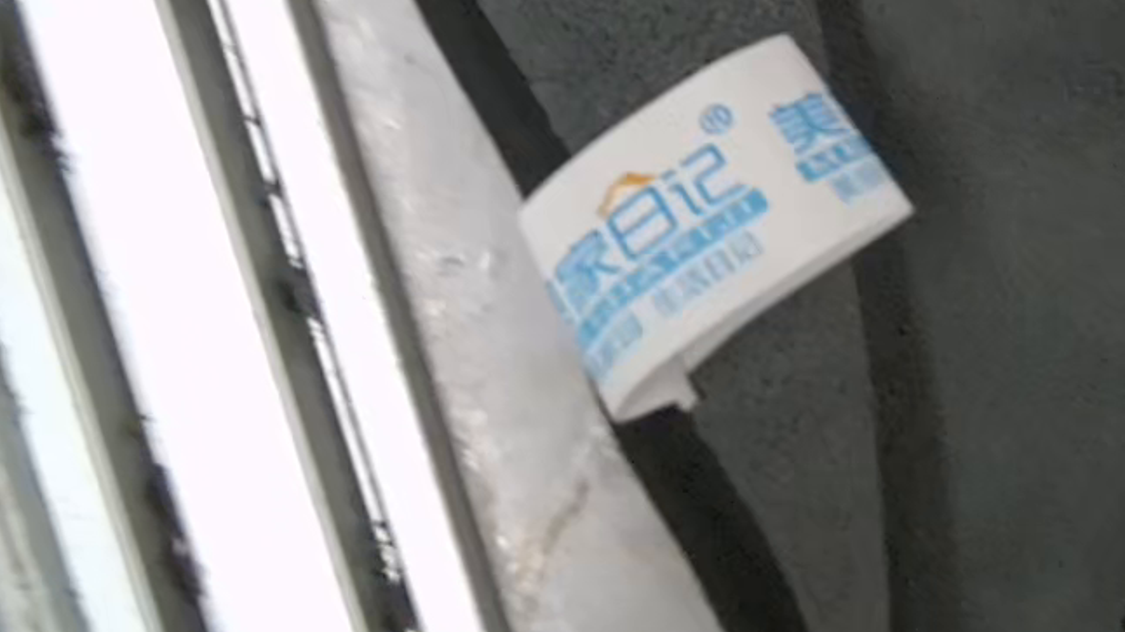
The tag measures 29 mm across.
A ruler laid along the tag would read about 44 mm.
